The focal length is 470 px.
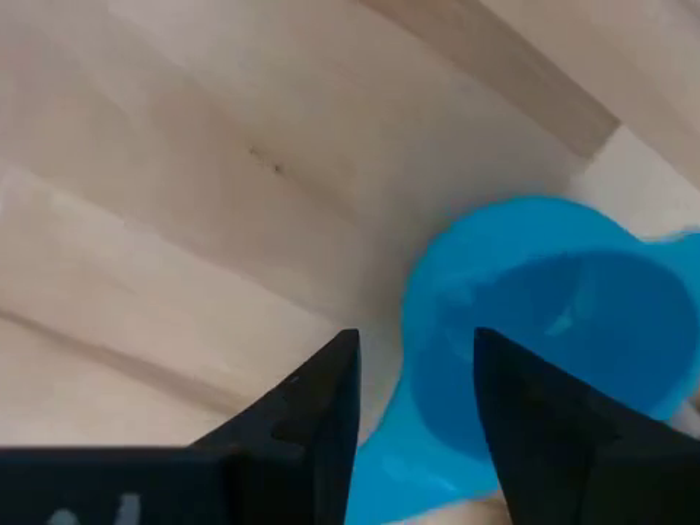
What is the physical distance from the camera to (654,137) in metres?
0.128

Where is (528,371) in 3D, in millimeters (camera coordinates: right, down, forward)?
(31, 19, 80)

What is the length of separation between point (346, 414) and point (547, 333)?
0.085 metres

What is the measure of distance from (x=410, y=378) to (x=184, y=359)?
8.2cm

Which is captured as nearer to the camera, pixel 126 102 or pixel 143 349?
pixel 126 102

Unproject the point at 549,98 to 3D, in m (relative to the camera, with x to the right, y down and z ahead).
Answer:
(0.053, -0.043, 0.122)

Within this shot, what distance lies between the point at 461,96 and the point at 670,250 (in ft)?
0.205

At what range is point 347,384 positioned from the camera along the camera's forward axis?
8.2 centimetres

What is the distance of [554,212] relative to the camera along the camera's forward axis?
12.2 centimetres

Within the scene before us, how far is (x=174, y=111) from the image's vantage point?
0.121m

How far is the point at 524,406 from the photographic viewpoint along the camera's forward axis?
3.00 inches

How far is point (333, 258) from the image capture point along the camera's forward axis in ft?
0.468

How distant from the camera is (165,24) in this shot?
0.366 feet

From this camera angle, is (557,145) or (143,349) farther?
(143,349)

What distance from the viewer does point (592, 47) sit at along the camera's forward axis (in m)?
0.116

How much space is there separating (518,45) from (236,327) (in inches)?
4.50

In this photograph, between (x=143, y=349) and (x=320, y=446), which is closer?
(x=320, y=446)
